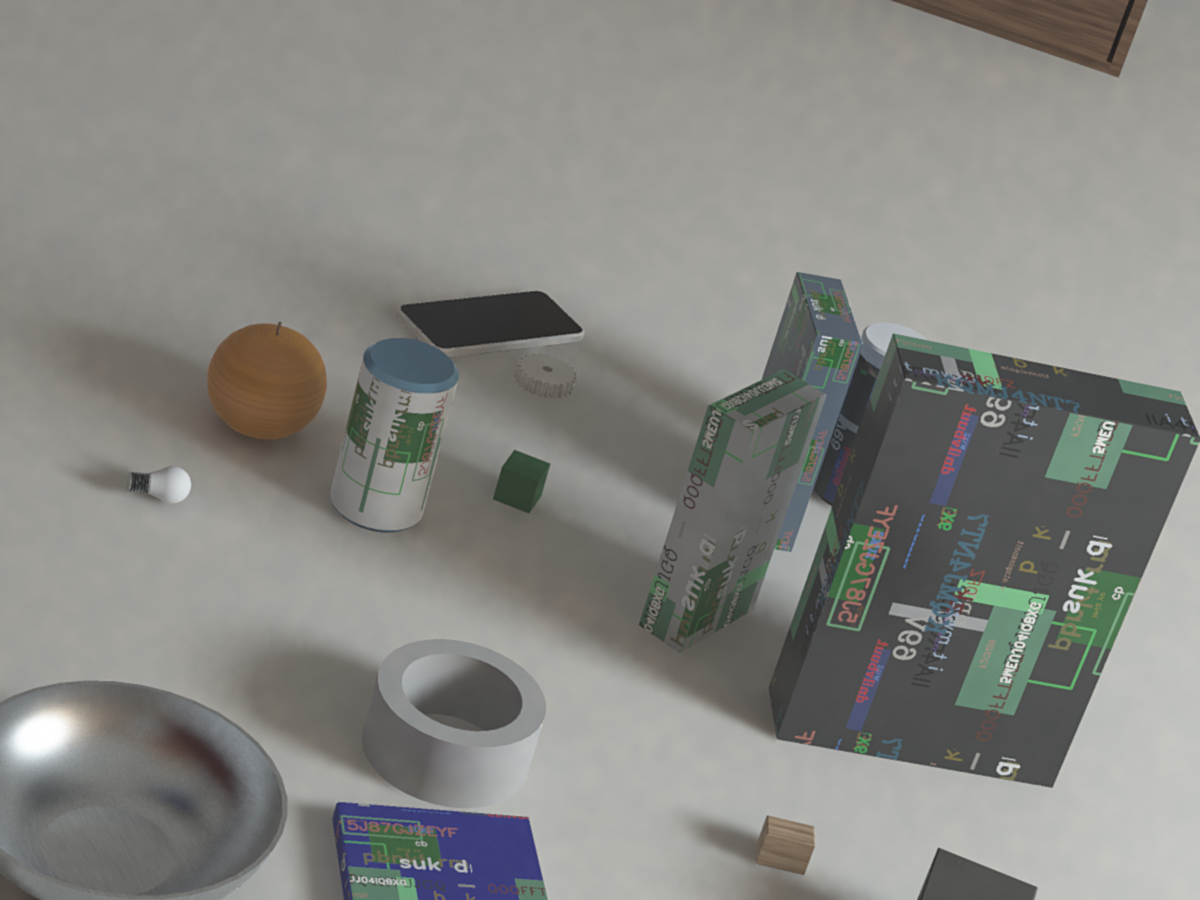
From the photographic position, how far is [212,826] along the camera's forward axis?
162.9cm

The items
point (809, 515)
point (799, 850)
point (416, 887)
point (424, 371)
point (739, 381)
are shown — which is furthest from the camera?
point (739, 381)

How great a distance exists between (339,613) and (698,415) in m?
0.440

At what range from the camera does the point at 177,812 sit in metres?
1.640

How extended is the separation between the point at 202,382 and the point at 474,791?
1.562 ft

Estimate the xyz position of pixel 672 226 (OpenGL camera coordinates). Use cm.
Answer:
(6.3, 19.4, -246.2)

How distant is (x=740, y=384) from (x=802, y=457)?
347 millimetres

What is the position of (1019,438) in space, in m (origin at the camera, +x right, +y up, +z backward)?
(0.258, 0.007, -1.742)

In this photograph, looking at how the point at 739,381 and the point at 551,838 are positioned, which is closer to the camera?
the point at 551,838

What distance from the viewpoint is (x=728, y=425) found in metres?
1.834

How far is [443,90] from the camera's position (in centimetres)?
258.0

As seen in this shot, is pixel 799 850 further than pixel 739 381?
No

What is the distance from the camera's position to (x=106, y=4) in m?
2.555

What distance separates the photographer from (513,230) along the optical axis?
7.810 ft

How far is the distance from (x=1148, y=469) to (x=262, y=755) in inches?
22.60

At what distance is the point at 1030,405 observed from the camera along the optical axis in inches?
68.11

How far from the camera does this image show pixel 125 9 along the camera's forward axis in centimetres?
255.6
